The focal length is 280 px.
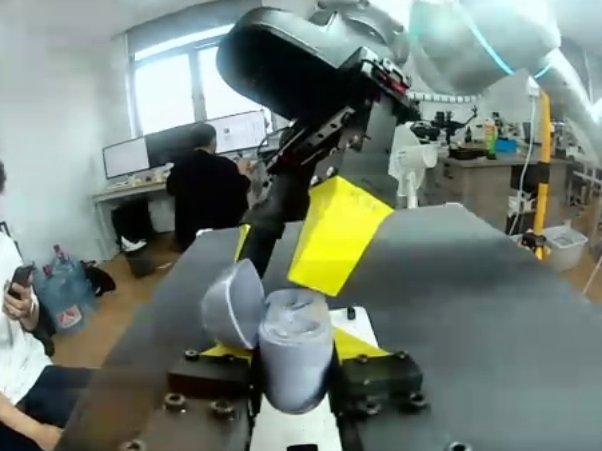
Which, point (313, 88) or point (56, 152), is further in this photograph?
point (56, 152)

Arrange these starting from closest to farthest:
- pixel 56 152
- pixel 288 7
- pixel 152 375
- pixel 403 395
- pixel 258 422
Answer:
pixel 403 395, pixel 258 422, pixel 152 375, pixel 56 152, pixel 288 7

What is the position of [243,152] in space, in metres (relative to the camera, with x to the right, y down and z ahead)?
(-0.489, -0.622, 2.315)

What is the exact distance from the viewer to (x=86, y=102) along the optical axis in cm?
202.1

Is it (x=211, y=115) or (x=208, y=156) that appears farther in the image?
(x=211, y=115)

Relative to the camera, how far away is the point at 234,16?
88.56 inches

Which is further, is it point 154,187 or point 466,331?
point 154,187

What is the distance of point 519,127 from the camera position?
7.083 ft

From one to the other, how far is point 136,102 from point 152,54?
593 millimetres

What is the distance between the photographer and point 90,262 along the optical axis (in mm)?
1797

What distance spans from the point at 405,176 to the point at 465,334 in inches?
38.07

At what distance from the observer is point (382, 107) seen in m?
0.108

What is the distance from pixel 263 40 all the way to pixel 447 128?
1840 mm

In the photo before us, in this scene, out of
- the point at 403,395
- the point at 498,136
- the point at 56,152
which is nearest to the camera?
the point at 403,395

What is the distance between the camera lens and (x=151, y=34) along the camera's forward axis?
7.373ft

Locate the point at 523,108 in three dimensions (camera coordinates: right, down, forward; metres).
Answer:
(2.551, -1.318, 2.240)

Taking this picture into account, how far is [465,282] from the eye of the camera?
358 millimetres

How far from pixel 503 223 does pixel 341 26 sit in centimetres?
166.8

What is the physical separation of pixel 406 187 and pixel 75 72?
3.078m

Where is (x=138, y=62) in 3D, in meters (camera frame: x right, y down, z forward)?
(-1.862, -1.884, 2.429)

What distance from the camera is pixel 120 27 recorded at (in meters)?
1.983

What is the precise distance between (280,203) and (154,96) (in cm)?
322.7

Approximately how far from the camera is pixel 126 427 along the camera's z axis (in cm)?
18.2
